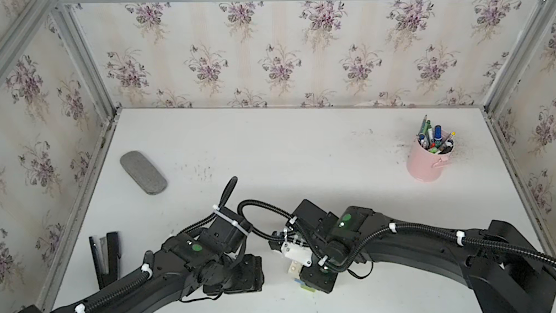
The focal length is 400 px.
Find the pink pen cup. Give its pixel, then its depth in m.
(427, 156), 0.983 m
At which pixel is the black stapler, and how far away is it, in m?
(105, 249), 0.903 m
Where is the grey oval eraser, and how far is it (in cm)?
(134, 163), 105.0 cm
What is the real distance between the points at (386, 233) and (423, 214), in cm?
43.0
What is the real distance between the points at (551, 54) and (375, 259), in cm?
79.2
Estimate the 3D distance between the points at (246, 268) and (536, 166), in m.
0.835
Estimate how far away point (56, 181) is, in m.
0.990
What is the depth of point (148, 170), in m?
1.041
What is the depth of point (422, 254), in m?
0.528
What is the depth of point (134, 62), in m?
1.126
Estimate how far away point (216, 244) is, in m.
0.655
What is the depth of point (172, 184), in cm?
105.0
